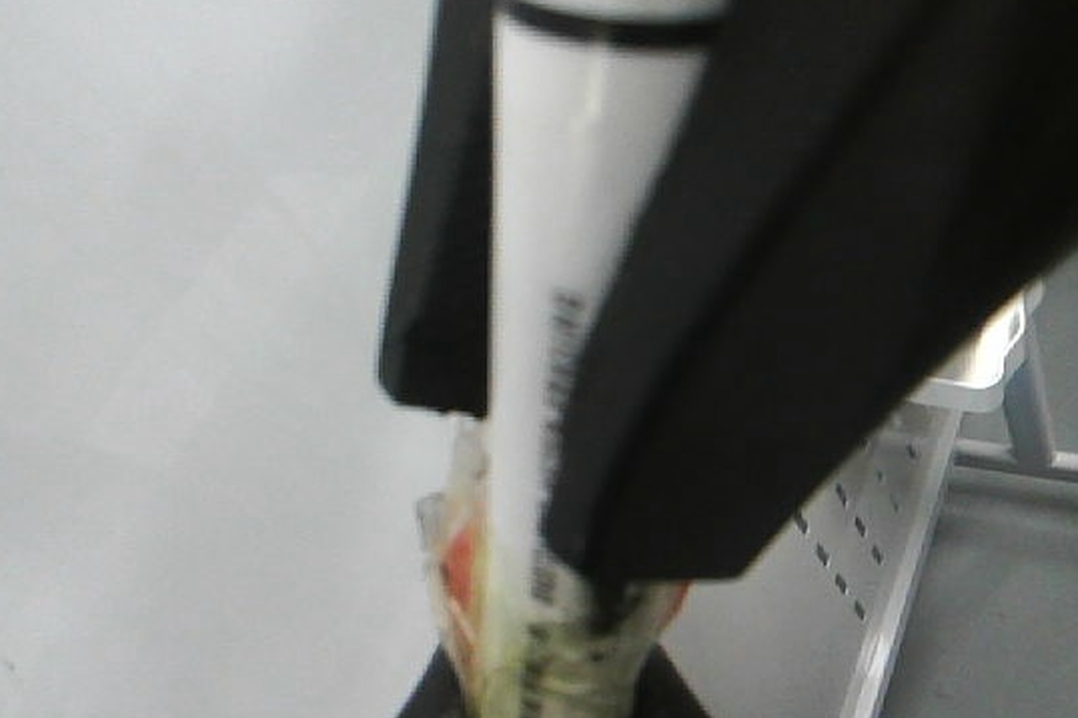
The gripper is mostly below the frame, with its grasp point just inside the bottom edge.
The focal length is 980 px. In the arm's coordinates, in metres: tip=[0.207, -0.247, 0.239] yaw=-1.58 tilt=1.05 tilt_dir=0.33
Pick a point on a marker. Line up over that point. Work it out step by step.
Marker: pixel (600, 67)
Where the gripper would land: (550, 710)
Error right in the image ≈ 0.040 m
Error up in the image ≈ 0.009 m
Image right, in the arm's axes = (cos(yaw), sin(yaw)) = (cos(-1.58), sin(-1.58)) = (-0.009, -1.000)
Image up, in the arm's axes = (-sin(yaw), cos(yaw)) = (1.000, -0.009)
Move = error right × image right + error up × image up = 0.040 × (-0.009, -1.000) + 0.009 × (1.000, -0.009) = (0.009, -0.040) m
Goal = tip + move = (0.207, -0.247) + (0.009, -0.040) = (0.216, -0.287) m
Distance to move = √(0.009² + (-0.040)²) = 0.041 m
Lined up already (within 0.02 m)? 0.041 ≥ 0.02, so no
